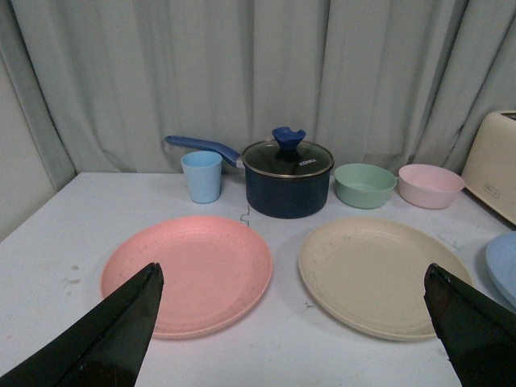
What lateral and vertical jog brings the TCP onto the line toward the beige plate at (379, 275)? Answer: In the wrist camera view, aligning the jaws with the beige plate at (379, 275) takes a move of 161 mm to the right and 248 mm down.
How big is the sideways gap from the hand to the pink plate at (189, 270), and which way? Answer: The horizontal offset in the image from the tool tip to the pink plate at (189, 270) is 106 mm to the left.
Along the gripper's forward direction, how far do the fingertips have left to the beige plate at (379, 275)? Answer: Only counting the approach direction, the beige plate at (379, 275) is forward of the fingertip plane by 257 mm.
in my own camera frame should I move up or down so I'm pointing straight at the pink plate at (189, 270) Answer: To line up on the pink plate at (189, 270), the camera view shows the gripper should go down.
